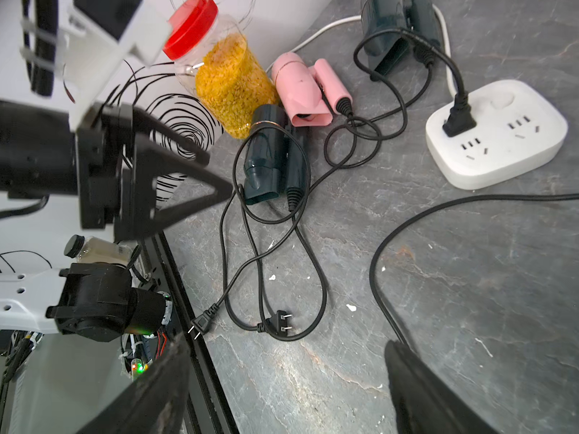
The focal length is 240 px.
Please report the distance between the lens and the point at (197,131). (Unit: centimeters)
~60.8 centimetres
What's the straight distance from the point at (85,119) over to the point at (277,300)? (Unit: centimeters)
~26.2 centimetres
Compare the point at (388,164) with the point at (26,55): which one is closer to the camera?
The point at (26,55)
Tell me if the point at (85,119) is farther away than the point at (566,191).
Nope
From the camera, how far is the point at (239,354)? (Unit: centimeters)
~32.0 centimetres
Estimate the distance from the camera to the point at (277,300). (Unit: centimeters)
~32.5 centimetres
